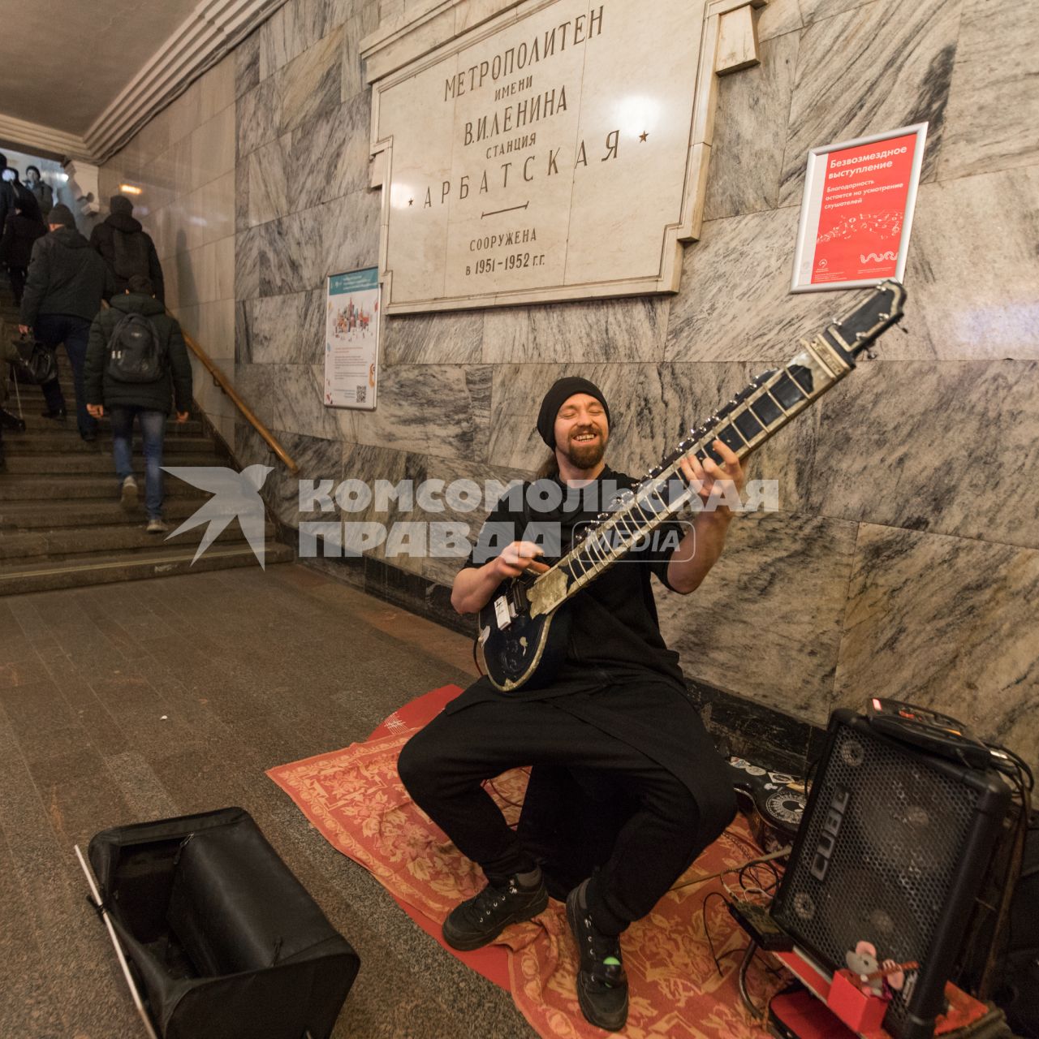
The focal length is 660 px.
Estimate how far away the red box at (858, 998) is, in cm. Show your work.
Opposite edges: (829, 986), (882, 1022)
Physical size ≈ 13.1 cm
Apparent size = √((882 - 829)² + (1022 - 986)²) = 64 px
Distance = focal length × physical size / apparent size = 660 × 13.1 / 64 = 135.1 cm
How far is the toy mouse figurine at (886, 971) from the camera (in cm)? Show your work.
Opposite edges: (845, 956), (904, 981)
Physical size ≈ 13.2 cm
Apparent size = √((904 - 845)² + (981 - 956)²) = 64 px
Distance = focal length × physical size / apparent size = 660 × 13.2 / 64 = 136.1 cm
